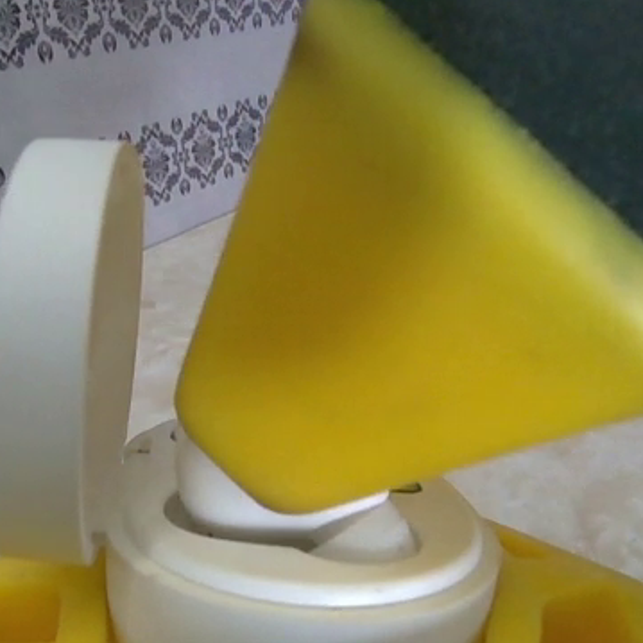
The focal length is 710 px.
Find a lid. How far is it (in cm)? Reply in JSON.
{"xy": [58, 317], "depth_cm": 5.0}
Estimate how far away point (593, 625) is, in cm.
6.8
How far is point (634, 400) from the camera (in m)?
0.042
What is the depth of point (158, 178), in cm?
61.9
